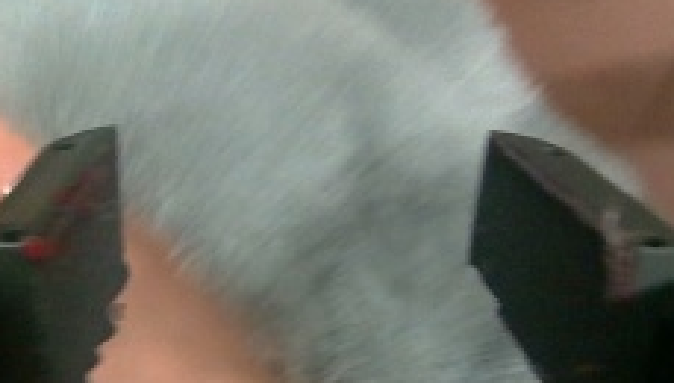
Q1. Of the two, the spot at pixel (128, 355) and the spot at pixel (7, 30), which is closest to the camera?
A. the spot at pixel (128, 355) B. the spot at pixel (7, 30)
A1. B

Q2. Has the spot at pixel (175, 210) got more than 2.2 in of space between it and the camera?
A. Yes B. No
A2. A

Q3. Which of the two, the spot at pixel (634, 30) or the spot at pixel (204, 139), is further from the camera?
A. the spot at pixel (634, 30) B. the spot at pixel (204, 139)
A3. A

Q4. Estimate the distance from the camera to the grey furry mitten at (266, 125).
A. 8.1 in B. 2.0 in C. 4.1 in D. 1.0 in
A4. C

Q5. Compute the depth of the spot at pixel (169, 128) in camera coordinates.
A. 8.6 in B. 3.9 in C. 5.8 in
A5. B

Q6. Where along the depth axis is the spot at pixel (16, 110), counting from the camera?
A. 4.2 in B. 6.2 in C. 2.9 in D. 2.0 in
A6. A

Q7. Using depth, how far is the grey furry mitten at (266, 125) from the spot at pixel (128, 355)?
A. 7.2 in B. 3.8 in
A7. B

